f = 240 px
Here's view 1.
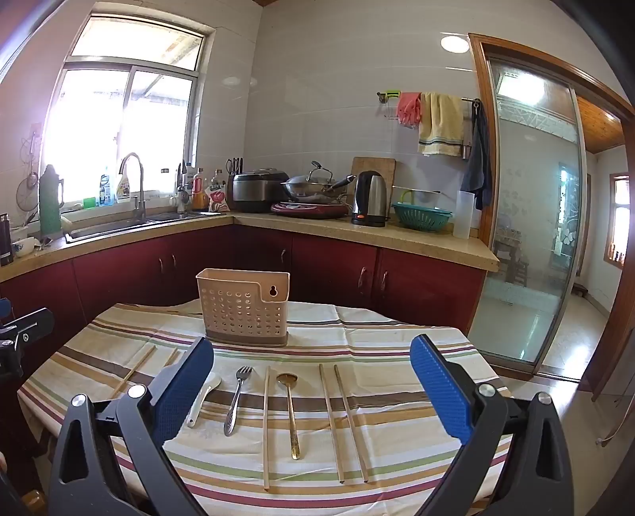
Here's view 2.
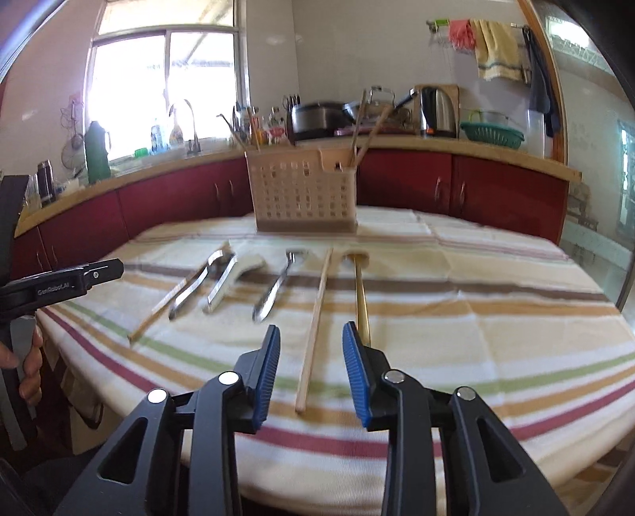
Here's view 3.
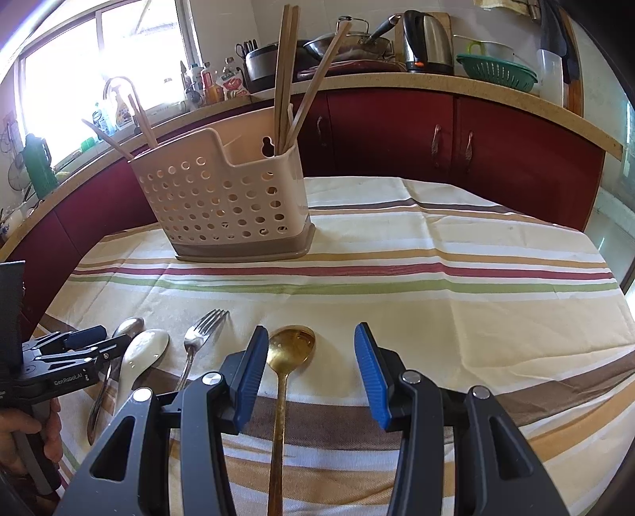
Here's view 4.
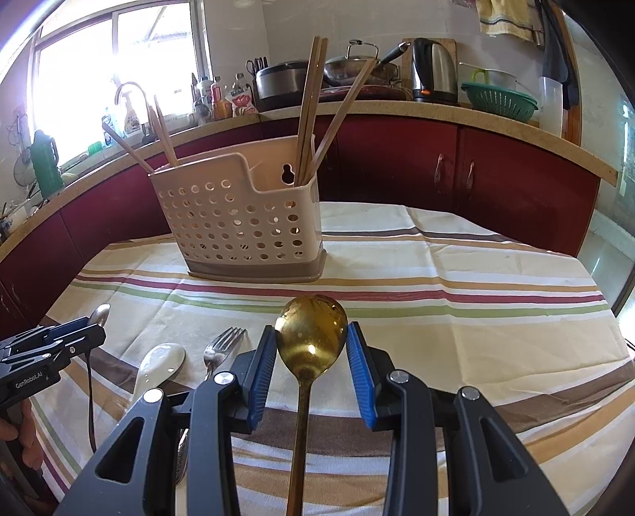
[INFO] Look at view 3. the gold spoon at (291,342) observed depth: 17.6 cm.
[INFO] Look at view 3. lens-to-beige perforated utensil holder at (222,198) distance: 21.2 cm.
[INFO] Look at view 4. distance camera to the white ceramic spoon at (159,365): 17.4 cm.
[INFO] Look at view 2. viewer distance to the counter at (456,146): 54.4 cm.
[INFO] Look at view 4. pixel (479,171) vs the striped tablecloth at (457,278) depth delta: 18.0 cm.
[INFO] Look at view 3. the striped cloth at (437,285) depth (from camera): 19.2 cm.
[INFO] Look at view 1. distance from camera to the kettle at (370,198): 94.1 cm.
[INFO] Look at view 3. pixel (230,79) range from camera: 86.7 cm.
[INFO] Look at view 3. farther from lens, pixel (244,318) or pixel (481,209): Pixel (481,209).
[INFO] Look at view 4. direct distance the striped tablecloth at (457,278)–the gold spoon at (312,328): 20.9 cm.
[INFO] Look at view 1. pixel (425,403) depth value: 34.3 cm.
